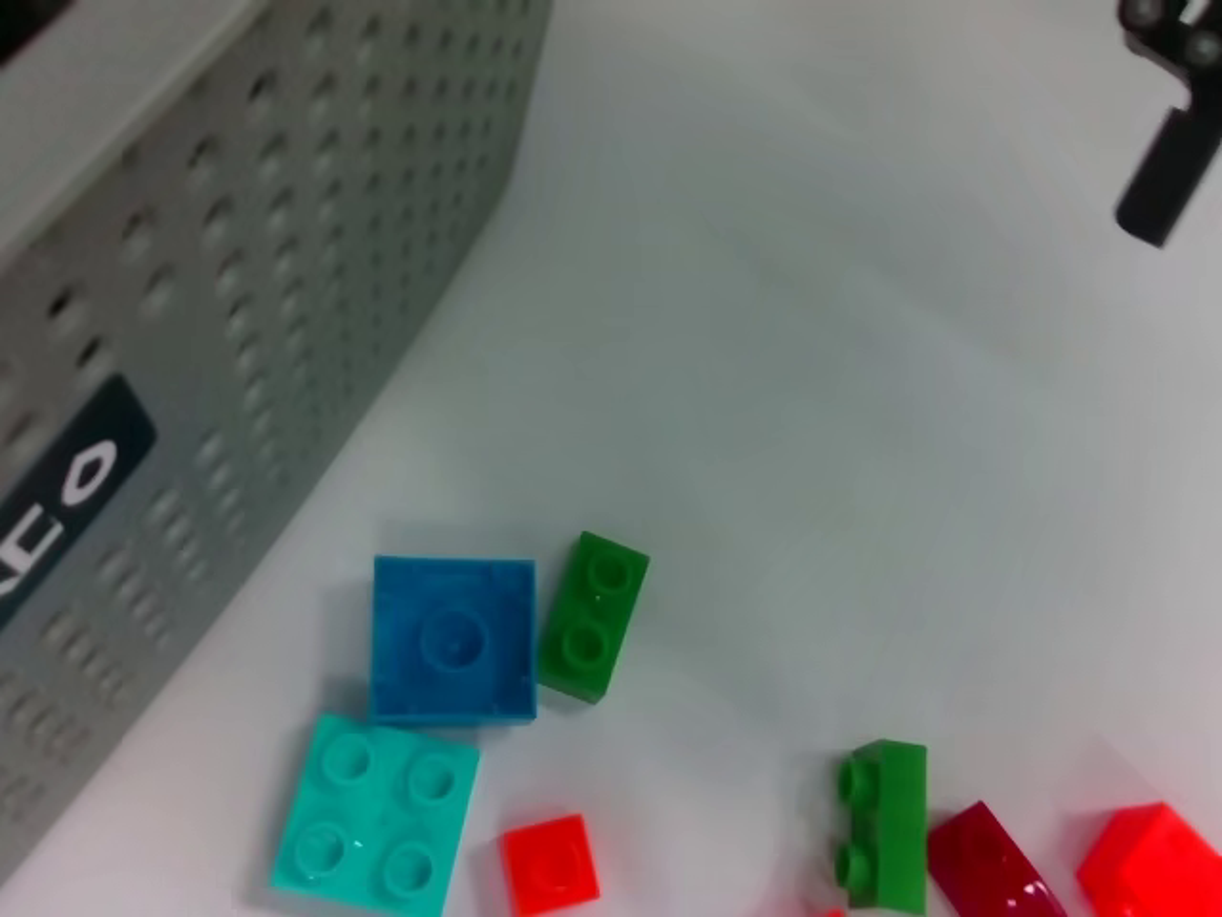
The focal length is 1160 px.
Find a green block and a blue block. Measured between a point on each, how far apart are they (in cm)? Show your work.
Green block: at (594, 610), depth ~ 23.3 cm
Blue block: at (453, 639), depth ~ 22.4 cm
Offset in the image plane ~ 2.8 cm
Depth offset = 23.3 - 22.4 = 0.9 cm
Distance = sqrt(offset in the image plane**2 + depth offset**2) = sqrt(2.8**2 + 0.9**2) = 2.9 cm
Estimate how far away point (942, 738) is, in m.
0.245
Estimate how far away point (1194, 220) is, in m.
0.309
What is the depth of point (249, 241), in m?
0.134
